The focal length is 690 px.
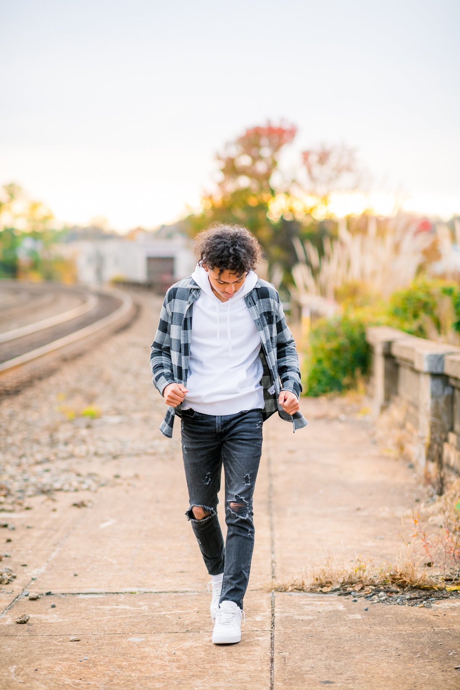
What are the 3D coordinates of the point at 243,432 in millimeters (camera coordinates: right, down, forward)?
(59, 387, 3074)

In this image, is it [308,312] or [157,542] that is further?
[308,312]

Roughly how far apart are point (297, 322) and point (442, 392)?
11.3 meters

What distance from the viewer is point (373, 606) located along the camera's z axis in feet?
10.9

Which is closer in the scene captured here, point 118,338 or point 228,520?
point 228,520

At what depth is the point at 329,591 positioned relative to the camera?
11.5 ft

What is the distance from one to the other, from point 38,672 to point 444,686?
1.58 meters

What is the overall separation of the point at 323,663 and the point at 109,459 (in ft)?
13.6

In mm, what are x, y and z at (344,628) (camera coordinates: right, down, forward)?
(509, 1264, 3088)

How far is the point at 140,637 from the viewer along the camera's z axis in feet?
10.2

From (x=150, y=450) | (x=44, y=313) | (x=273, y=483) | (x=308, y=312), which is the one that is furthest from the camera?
(x=44, y=313)

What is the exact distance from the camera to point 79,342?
17.2m

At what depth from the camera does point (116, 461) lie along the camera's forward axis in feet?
21.6

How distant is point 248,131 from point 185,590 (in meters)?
24.6

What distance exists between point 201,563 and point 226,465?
1.18m

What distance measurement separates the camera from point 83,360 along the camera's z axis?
1452 cm

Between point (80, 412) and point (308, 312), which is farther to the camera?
point (308, 312)

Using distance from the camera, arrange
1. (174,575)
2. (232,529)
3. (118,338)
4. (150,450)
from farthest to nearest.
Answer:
(118,338), (150,450), (174,575), (232,529)

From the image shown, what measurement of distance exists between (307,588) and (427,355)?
7.38 ft

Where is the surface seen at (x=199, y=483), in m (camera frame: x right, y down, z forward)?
(-0.14, 0.63, 3.16)

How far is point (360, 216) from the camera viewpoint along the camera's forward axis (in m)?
16.2

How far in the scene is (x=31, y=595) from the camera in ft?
11.9

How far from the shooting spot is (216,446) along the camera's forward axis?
3.15 m
